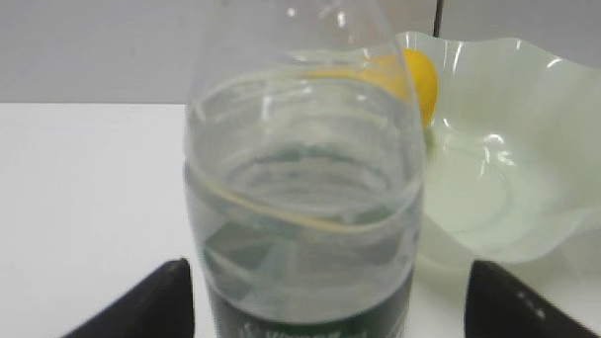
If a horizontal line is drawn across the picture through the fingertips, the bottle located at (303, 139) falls above it.
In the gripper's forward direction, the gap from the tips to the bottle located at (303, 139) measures 169 mm.
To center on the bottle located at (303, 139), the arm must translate left.
